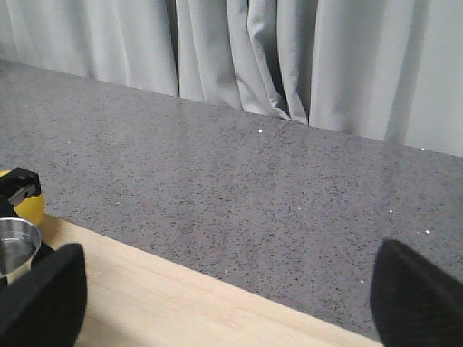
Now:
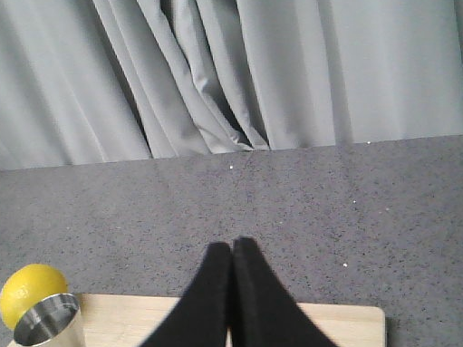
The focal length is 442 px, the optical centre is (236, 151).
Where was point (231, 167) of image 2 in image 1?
[260, 131]
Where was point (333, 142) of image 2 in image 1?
[382, 137]
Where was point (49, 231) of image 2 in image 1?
[48, 140]
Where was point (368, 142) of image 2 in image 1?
[422, 149]
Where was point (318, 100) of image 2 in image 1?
[381, 85]
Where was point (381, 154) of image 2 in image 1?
[434, 166]
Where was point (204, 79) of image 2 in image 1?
[260, 23]
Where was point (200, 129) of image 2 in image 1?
[239, 79]
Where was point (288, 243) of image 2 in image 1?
[301, 234]
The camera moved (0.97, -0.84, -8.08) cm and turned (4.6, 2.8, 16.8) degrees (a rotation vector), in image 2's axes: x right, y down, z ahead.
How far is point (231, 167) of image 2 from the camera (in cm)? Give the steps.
Same point in image 1: (260, 131)
Lens distortion: small
Without the rotation = (260, 131) rotated by (-4.6, -2.8, -16.8) degrees = (237, 163)
Disparity in x = 237 - 231 = 6 px, too small to triangulate
Depth ~ 71.9 cm
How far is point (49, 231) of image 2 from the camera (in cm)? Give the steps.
Same point in image 1: (48, 140)
Lens distortion: small
Without the rotation = (48, 140) rotated by (-4.6, -2.8, -16.8) degrees = (31, 235)
Disparity in x = 31 - 49 = -18 px
Pixels from centre = 31 - 236 = -205 px
Depth = (focal length * move right - pixels from centre * move ahead) / disparity = (442 * 0.97 - (-205) * (-8.08)) / (-18) = (428.74 - 1656.4) / (-18) = -1227.66 / (-18) = 68.2 cm
